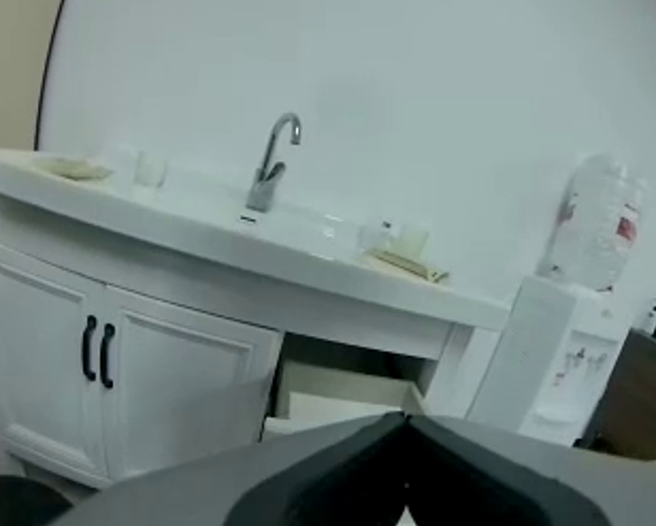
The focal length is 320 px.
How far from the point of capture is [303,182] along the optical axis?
2.974ft

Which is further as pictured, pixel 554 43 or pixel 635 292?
pixel 635 292

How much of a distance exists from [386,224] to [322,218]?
18.8 cm

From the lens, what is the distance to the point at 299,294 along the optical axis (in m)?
0.498

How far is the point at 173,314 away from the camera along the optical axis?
0.493 m

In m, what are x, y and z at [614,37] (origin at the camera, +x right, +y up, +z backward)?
(1.110, 0.958, -0.812)

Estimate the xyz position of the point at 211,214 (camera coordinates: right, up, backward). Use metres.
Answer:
(-0.256, 0.106, -0.707)

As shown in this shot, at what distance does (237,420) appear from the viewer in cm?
54.3

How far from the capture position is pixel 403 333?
20.64 inches

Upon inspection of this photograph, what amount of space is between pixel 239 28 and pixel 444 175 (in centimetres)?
73.8

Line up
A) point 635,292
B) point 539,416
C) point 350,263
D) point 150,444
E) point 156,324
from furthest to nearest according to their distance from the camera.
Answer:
point 635,292 → point 539,416 → point 150,444 → point 156,324 → point 350,263

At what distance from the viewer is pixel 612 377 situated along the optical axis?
1167 mm

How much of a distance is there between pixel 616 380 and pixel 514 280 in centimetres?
94.9

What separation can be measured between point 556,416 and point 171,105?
4.907 feet

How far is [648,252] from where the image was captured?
1009 mm

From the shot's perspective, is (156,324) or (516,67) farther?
(516,67)

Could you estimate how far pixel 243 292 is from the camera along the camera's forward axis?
49.3cm

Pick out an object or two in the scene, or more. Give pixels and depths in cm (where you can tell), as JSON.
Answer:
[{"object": "white sink cabinet", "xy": [126, 363], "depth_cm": 50.8}, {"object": "tap", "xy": [273, 169]}]
